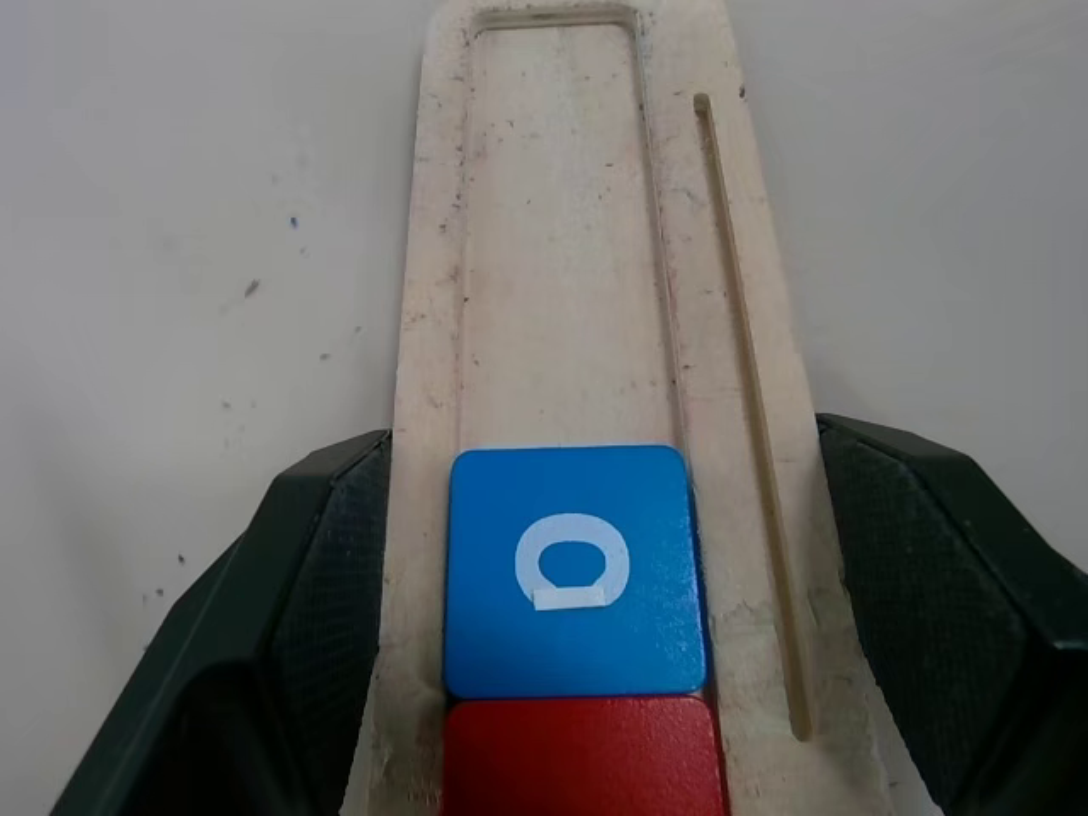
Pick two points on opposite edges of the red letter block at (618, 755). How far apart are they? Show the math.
True span ≈ 3.0 cm
Endpoints: (446, 755), (716, 755)
Span in the image = 716 - 446 = 270 px
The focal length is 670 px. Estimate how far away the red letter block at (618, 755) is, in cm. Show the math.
Depth = focal length × true span / span in the image = 670 × 3.0 / 270 = 7.4 cm
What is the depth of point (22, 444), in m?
0.103
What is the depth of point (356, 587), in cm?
8.1
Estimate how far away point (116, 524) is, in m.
0.097
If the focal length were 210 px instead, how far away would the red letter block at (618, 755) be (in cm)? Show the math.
Depth = focal length × true span / span in the image = 210 × 3.0 / 270 = 2.3 cm
